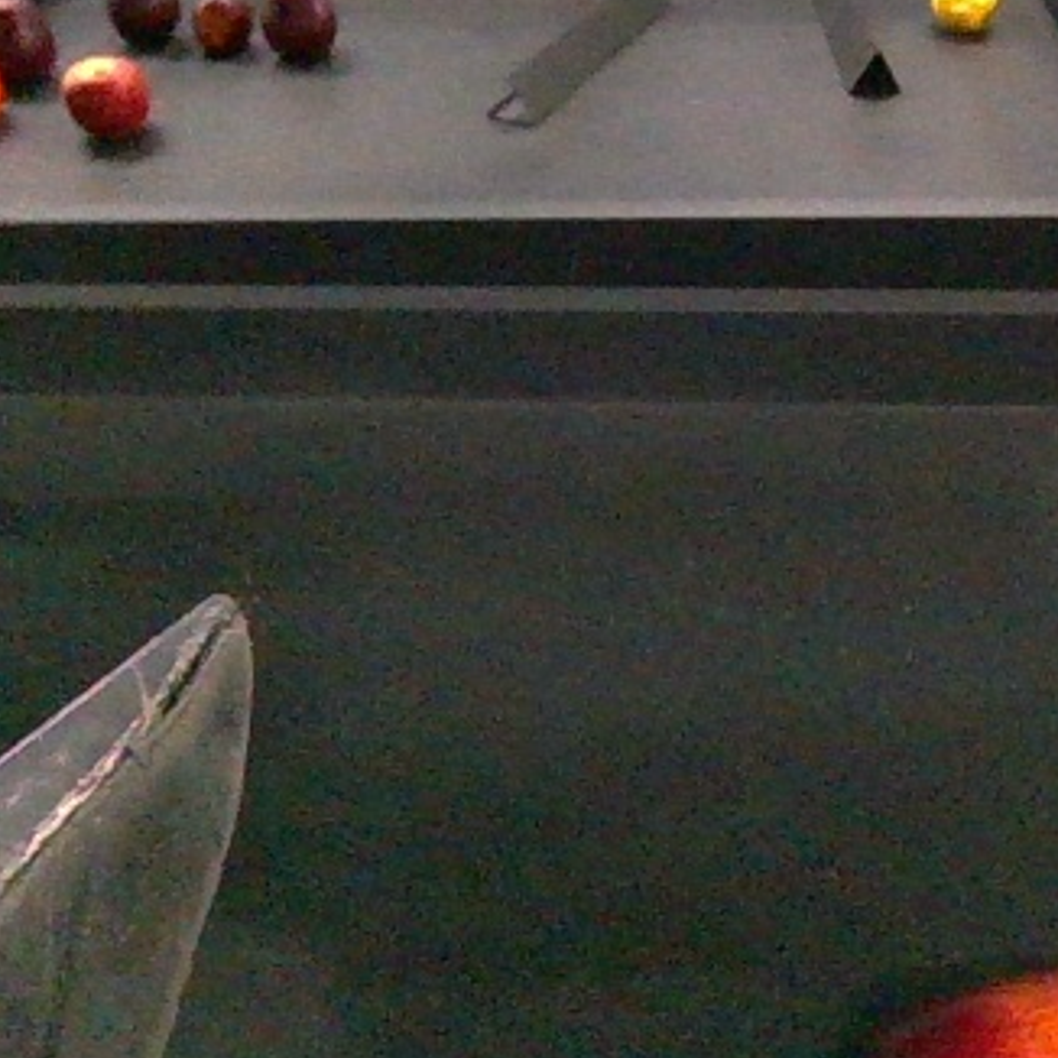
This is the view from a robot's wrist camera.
Give me the width of the red apple @ (105, 89), please. A rough figure will do. 7 cm
What's the camera's distance to the red apple @ (105, 89)? A rough figure will do. 105 cm
